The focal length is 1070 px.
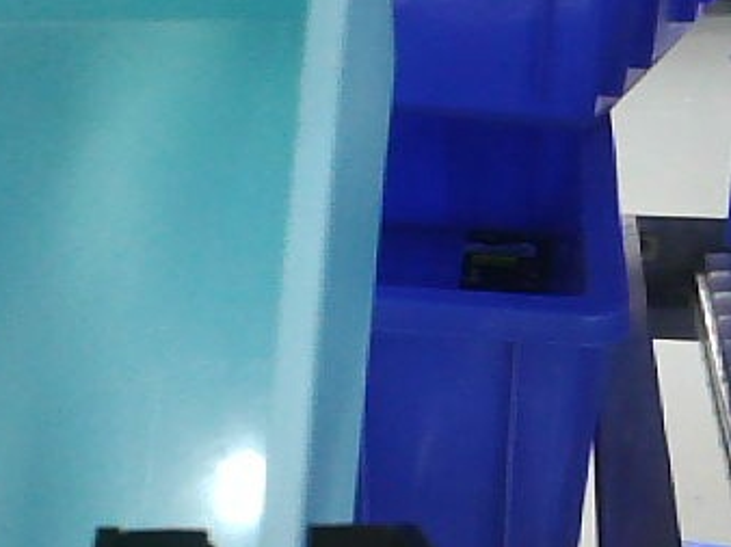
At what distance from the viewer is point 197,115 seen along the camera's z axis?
0.765 ft

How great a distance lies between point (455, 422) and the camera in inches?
18.74

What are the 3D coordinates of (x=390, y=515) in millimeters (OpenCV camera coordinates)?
(12, 115, 508)

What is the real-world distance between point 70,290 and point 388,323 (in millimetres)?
251

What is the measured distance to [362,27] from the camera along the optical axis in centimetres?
15.7

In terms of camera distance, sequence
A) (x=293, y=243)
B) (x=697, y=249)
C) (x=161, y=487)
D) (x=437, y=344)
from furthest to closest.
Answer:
(x=697, y=249), (x=437, y=344), (x=161, y=487), (x=293, y=243)

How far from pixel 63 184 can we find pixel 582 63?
45.6cm

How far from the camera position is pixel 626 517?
0.54m

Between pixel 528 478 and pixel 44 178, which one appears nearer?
pixel 44 178

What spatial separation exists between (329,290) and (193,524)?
92mm

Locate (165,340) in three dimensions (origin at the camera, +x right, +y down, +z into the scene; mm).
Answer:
(-40, 13, 212)

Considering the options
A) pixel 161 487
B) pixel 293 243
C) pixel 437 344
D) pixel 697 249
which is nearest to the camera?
pixel 293 243

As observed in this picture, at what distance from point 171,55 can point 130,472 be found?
0.10 metres

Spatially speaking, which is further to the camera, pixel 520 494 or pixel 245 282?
pixel 520 494

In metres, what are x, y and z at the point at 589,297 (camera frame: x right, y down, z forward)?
(0.090, 0.010, 0.449)

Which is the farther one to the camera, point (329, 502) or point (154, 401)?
point (154, 401)

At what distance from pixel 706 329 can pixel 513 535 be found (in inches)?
14.63

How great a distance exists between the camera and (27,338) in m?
0.21

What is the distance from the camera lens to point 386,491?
0.50m

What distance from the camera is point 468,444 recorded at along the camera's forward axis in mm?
481

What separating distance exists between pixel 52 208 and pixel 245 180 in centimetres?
4.2

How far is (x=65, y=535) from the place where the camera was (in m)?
0.20

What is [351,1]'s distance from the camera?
0.458 feet
